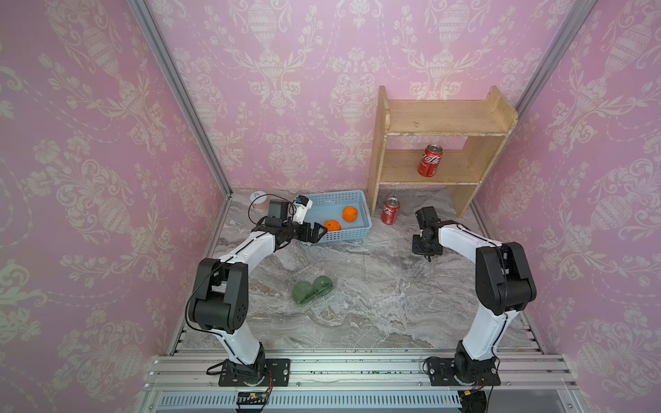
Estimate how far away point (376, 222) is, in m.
1.112
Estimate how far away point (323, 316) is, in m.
0.862
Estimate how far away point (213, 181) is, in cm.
115.3
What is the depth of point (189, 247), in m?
0.971
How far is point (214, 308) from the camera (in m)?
0.480
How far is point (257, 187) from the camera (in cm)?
125.4
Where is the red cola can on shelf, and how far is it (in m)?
(428, 167), 0.950 m
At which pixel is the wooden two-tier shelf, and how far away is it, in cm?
(464, 171), 99.8 cm
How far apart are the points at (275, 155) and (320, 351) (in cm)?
78.5
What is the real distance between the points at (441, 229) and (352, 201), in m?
0.505
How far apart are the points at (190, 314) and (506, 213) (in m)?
1.129
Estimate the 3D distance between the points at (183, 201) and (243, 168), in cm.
31.9
